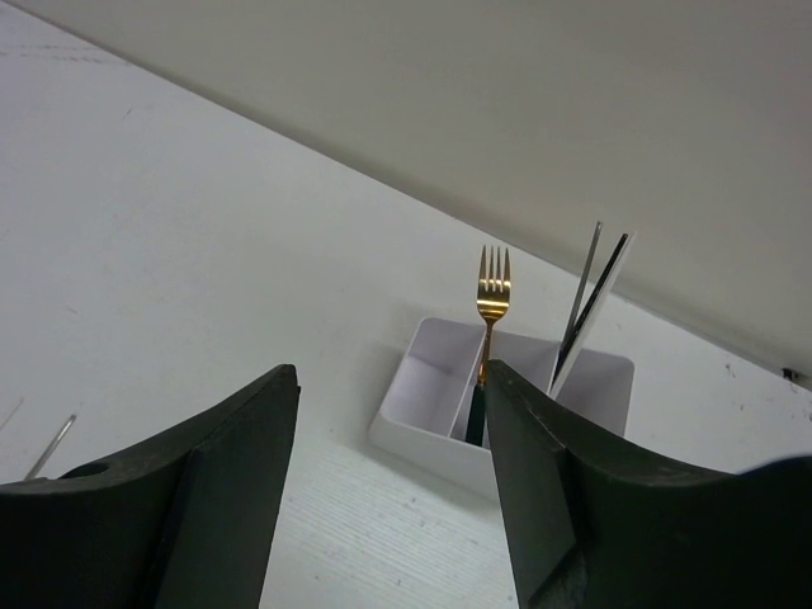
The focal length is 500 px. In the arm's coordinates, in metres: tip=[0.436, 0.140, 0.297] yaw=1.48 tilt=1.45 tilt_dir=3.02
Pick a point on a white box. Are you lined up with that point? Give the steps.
White box: at (425, 407)
Where the gripper would land if it went straight down: (319, 526)
Gap right in the image ≈ 0.083 m
Gap up in the image ≈ 0.097 m
Image right, in the arm's axes = (cos(yaw), sin(yaw)) = (cos(1.48), sin(1.48)) = (0.091, 0.996)
Image up, in the arm's axes = (-sin(yaw), cos(yaw)) = (-0.996, 0.091)
Move = gap right · image right + gap up · image up = 0.083 · (0.091, 0.996) + 0.097 · (-0.996, 0.091) = (-0.089, 0.091) m
New position = tip + move = (0.436, 0.140) + (-0.089, 0.091) = (0.347, 0.231) m
Distance to move = √((-0.089)² + 0.091²) = 0.127 m
Lined up (within 0.02 m)? 0.127 ≥ 0.02, so no
